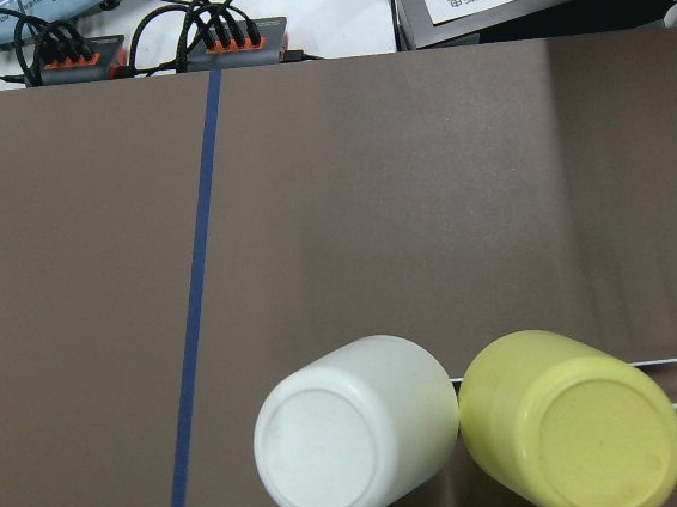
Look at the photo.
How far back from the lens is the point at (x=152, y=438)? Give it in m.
0.38 m from the camera.
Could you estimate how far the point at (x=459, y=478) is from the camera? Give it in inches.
The point at (x=459, y=478) sits about 13 in away.
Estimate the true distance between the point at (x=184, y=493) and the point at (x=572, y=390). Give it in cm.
Roughly 28 cm.
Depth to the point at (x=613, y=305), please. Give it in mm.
Maybe 339 mm.
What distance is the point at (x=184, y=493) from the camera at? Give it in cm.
Depth: 36 cm.
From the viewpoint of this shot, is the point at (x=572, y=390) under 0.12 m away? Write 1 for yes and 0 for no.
0
